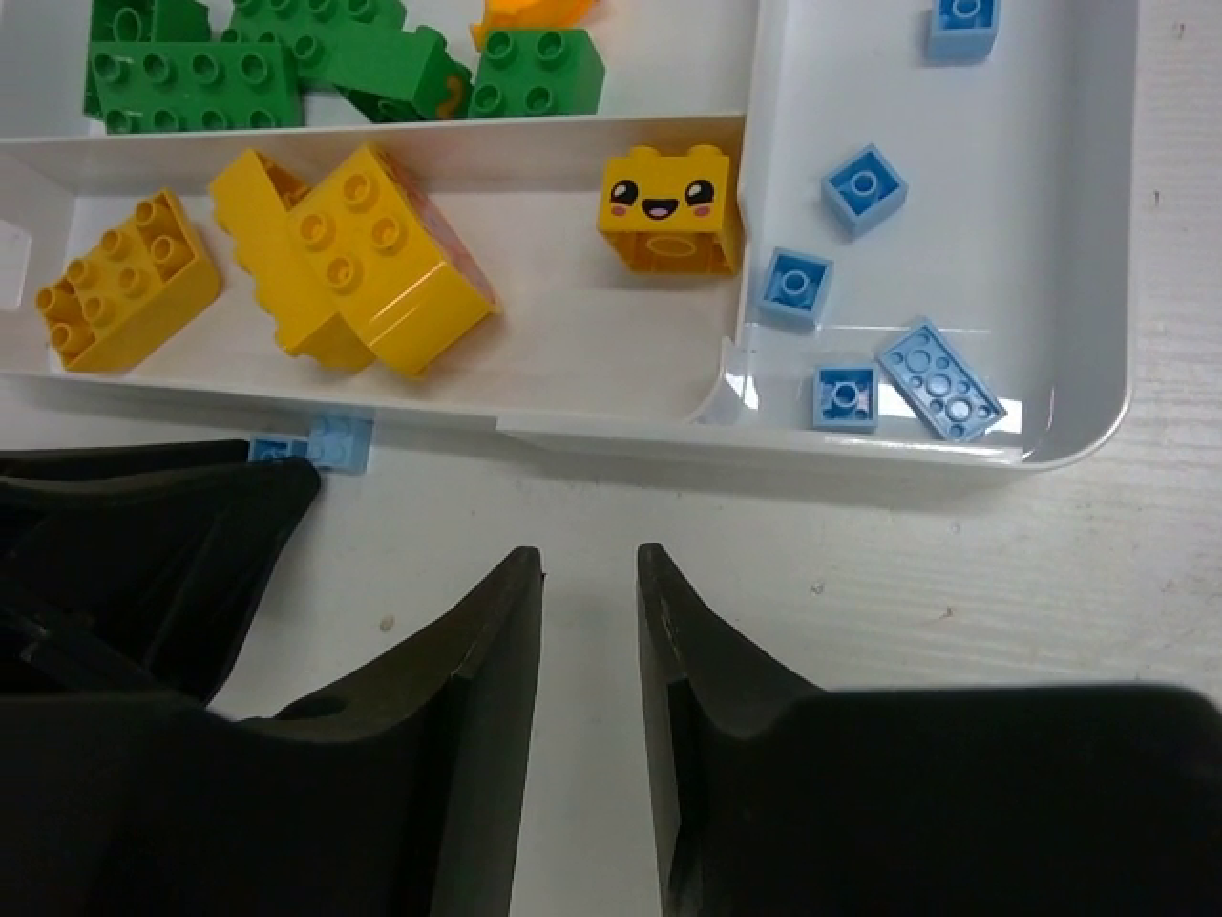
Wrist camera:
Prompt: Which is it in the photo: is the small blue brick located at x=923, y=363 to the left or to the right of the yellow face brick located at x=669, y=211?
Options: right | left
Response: right

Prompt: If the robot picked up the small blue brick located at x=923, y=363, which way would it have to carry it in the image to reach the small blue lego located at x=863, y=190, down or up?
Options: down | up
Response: up

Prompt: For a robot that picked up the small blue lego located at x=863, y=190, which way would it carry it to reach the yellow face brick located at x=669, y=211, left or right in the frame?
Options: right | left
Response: left

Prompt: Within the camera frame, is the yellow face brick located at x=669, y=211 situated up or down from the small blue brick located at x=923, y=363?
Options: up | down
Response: up

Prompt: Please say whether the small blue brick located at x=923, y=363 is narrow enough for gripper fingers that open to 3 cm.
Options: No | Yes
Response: Yes

